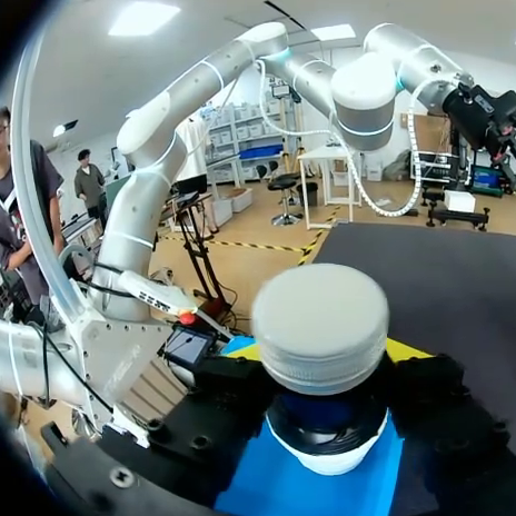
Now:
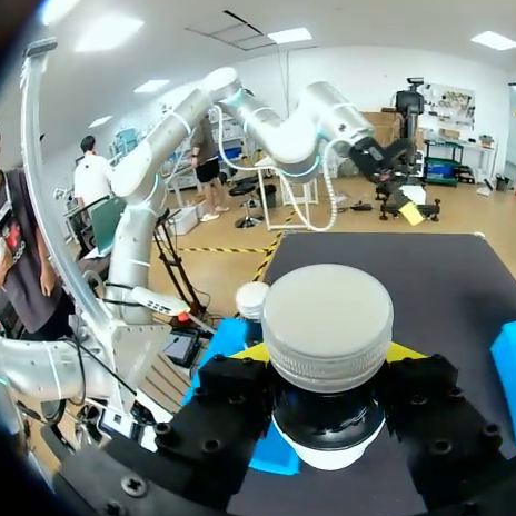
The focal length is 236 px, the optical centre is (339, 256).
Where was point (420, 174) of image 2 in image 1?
[467, 182]
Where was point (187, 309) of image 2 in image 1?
[193, 308]
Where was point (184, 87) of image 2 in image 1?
hidden
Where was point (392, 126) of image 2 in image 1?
[440, 129]
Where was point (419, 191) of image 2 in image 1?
[469, 198]
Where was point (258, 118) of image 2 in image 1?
[311, 70]
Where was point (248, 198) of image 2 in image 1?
[288, 195]
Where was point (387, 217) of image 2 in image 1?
[434, 224]
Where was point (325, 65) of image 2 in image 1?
hidden
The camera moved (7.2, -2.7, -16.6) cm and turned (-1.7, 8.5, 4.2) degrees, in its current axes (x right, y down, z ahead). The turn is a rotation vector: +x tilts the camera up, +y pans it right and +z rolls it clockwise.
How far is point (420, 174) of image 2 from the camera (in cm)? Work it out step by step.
Same point in image 1: (467, 182)
Lens distortion: too large to triangulate
Estimated depth ≈ 351.6 cm
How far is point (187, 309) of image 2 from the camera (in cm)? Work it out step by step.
Same point in image 1: (193, 308)
Lens distortion: too large to triangulate
Estimated depth ≈ 49.0 cm
